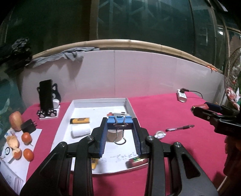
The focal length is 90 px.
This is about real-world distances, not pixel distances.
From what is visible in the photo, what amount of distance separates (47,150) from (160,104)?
0.516m

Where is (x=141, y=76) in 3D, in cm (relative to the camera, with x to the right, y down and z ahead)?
(11.6, -11.7, 46.2)

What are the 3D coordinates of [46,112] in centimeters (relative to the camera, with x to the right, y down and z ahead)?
(-30.0, 5.7, 29.6)

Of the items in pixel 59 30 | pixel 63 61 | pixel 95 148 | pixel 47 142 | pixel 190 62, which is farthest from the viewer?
pixel 190 62

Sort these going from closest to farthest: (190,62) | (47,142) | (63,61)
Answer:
(47,142)
(63,61)
(190,62)

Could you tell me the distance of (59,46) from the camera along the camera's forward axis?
325 mm

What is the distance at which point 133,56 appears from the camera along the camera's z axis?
0.408 m

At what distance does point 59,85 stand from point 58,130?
247mm

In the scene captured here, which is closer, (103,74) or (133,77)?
(103,74)

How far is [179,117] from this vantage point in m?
0.342

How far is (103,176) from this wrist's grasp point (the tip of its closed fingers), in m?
0.155

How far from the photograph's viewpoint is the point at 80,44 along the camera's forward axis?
34.9cm

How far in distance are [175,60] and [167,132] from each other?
0.440 metres

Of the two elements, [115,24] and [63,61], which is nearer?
[63,61]

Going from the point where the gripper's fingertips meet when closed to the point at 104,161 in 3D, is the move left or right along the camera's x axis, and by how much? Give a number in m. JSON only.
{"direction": "left", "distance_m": 0.039}

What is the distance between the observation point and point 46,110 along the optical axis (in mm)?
298

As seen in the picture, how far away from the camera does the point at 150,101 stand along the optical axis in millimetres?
466

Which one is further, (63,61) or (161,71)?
(161,71)

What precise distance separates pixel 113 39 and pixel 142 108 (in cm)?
35.5

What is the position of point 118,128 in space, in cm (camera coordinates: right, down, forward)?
(-0.1, 3.8, 11.4)

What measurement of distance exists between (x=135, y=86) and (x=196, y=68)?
577mm

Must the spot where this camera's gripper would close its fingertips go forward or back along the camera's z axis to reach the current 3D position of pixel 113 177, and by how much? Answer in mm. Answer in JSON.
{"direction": "forward", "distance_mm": 30}

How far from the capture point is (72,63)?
358 millimetres

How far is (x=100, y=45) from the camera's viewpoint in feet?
1.244

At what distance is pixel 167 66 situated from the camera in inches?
18.47

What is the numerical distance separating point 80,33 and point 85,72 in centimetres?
28.8

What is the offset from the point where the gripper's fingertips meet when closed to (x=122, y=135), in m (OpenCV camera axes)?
(0.010, 0.075, 0.130)
